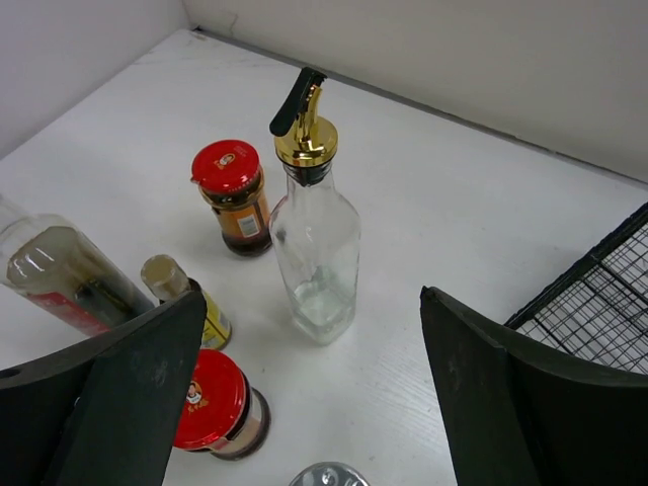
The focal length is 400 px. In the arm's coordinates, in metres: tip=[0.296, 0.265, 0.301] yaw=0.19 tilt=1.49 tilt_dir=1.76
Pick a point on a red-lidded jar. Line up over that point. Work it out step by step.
Red-lidded jar: pixel (226, 169)
Going straight down, the gripper lands at: (334, 435)
Offset right in the picture ≈ -0.093 m
Offset up in the picture ≈ 0.206 m
Picture right, in the arm's axes = (cos(yaw), sin(yaw)) = (cos(0.19), sin(0.19)) = (0.982, 0.189)
Picture up, in the arm's axes = (-sin(yaw), cos(yaw)) = (-0.189, 0.982)
Move = offset right * picture right + offset up * picture up = -0.093 * (0.982, 0.189) + 0.206 * (-0.189, 0.982) = (-0.130, 0.185) m
Goal = tip + move = (0.296, 0.265) + (-0.130, 0.185) = (0.166, 0.450) m
Length of the move = sqrt((-0.130)^2 + 0.185^2) = 0.226 m
Lined up to begin with (within 0.02 m)? 0.226 >= 0.02, so no
